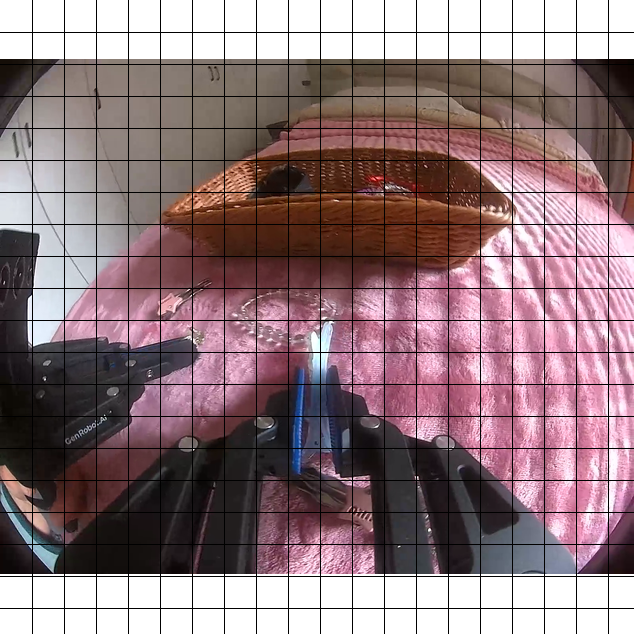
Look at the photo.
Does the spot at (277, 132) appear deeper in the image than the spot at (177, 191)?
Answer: Yes.
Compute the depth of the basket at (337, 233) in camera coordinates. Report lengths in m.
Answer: 0.155
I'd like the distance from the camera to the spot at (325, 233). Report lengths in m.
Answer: 0.157
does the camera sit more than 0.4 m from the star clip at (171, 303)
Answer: No.
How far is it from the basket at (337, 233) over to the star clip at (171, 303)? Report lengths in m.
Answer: 0.139
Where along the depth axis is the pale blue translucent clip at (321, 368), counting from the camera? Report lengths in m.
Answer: 0.119
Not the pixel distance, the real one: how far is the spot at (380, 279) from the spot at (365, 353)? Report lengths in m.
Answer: 0.060
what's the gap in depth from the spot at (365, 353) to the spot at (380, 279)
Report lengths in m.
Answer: 0.035
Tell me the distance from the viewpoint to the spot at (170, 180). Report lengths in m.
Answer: 0.935
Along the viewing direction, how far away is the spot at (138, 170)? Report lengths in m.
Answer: 0.731
